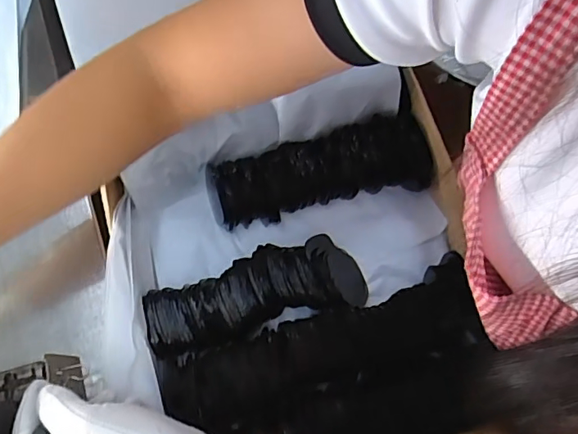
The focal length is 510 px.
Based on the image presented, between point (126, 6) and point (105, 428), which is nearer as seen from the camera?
point (105, 428)

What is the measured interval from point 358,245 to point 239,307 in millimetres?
129

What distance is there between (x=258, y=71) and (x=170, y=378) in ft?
0.810

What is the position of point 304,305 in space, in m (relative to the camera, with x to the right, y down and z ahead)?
(0.013, 0.076, 0.435)

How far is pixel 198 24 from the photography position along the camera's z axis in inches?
12.47

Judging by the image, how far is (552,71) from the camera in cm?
21.9

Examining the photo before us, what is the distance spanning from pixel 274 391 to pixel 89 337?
15.8cm

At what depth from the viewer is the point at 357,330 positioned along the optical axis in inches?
16.46

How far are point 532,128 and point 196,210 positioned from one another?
12.61 inches

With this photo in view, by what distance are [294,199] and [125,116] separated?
0.180 metres

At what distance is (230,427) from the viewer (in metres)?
0.399

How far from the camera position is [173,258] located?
46.9 centimetres

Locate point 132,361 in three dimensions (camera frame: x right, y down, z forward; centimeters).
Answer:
(-11.4, 10.5, 37.3)

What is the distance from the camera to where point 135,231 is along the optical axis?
457 mm

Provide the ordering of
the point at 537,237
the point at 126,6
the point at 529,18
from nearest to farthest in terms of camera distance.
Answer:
the point at 529,18 < the point at 537,237 < the point at 126,6

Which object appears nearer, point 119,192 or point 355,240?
point 119,192

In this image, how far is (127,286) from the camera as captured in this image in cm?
40.4

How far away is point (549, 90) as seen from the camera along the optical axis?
0.225 metres

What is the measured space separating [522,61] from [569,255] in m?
0.099

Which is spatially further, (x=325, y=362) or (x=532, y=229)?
(x=325, y=362)

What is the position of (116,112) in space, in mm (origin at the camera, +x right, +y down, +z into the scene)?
(-112, -68, 334)

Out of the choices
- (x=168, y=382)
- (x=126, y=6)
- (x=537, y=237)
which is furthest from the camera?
(x=126, y=6)

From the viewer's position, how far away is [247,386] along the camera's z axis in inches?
15.94
